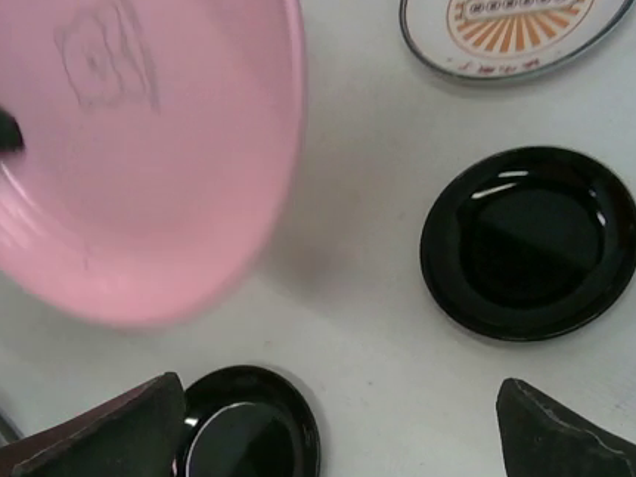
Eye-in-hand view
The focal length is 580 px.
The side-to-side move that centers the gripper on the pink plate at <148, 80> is 0.074 metres left.
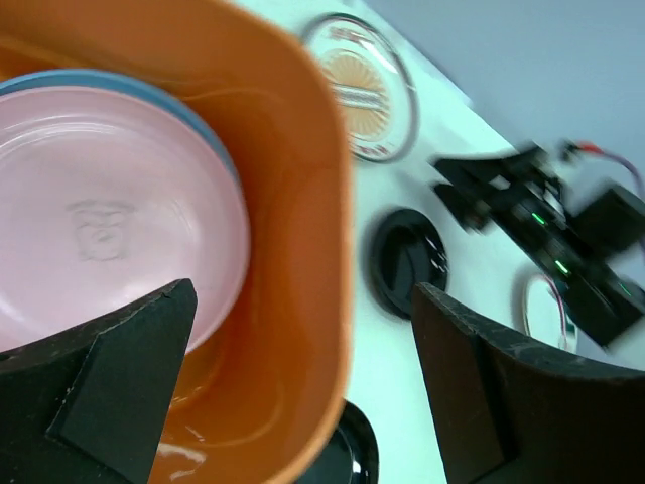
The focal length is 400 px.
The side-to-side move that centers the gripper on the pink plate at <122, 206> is 0.136 metres left.
